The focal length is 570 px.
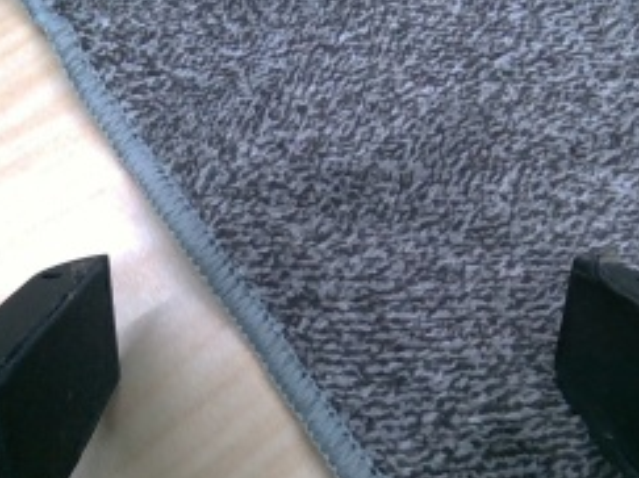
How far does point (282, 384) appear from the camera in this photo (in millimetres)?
101

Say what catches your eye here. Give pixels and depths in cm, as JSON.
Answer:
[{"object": "towel", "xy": [466, 119], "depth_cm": 11.0}]

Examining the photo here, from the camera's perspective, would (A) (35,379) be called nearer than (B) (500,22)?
Yes

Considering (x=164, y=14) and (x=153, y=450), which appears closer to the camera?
(x=153, y=450)

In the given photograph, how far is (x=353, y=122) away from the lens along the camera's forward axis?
107mm

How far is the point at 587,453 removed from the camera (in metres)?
0.09

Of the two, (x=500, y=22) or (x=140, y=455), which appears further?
(x=500, y=22)

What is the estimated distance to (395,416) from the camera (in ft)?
0.29

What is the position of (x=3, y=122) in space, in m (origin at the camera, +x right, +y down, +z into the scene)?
(-0.069, -0.025, 0.121)

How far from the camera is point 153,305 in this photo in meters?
0.11

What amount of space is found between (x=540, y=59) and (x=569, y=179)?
0.03 metres

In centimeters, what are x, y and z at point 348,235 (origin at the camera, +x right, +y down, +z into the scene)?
(0.5, -0.1, 9.9)

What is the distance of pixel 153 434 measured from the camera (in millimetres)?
98

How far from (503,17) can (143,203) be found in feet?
0.28

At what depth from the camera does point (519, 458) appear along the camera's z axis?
0.283 ft

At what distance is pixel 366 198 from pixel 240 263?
2.5 cm

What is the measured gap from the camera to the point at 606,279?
82 millimetres
